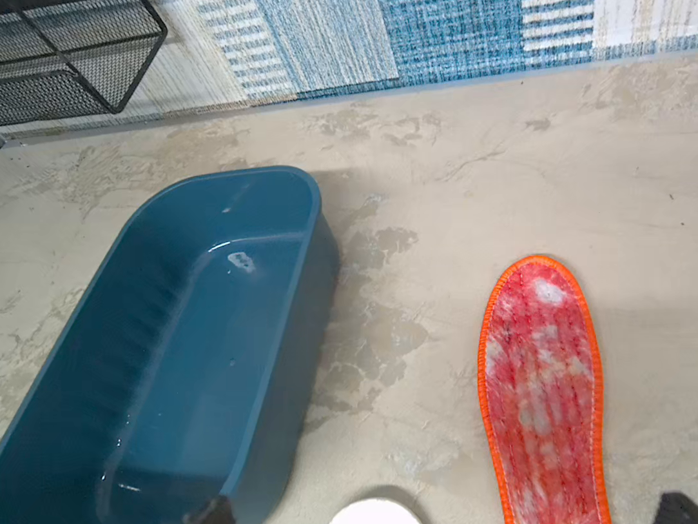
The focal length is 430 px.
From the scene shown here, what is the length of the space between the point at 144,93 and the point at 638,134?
591 millimetres

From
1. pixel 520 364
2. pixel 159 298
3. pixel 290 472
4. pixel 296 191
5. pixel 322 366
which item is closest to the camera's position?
pixel 520 364

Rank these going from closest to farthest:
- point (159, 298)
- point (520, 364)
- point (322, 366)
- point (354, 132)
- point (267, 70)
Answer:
point (520, 364)
point (322, 366)
point (159, 298)
point (354, 132)
point (267, 70)

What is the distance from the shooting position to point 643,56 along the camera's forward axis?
1.280 ft

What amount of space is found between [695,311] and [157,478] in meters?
0.371

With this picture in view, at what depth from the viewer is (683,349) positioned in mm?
226

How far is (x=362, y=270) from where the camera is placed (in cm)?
35.4

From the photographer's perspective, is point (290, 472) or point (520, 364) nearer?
point (520, 364)

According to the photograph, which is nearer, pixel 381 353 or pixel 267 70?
pixel 381 353

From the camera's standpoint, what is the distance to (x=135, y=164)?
576 millimetres

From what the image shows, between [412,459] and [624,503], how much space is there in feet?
0.396

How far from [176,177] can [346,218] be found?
231mm

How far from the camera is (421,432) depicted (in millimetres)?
266

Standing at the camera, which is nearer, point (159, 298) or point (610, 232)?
point (610, 232)

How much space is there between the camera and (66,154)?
2.134 ft

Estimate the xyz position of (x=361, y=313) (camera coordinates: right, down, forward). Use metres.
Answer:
(0.012, 0.036, 0.331)

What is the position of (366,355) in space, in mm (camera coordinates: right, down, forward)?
(14, 62, 310)

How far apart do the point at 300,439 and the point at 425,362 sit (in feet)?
0.308

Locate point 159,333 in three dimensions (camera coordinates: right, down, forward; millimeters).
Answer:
(-148, 56, 395)

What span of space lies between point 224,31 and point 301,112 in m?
0.119

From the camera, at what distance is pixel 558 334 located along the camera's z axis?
0.255m

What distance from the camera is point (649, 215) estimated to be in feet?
0.925

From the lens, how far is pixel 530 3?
15.89 inches
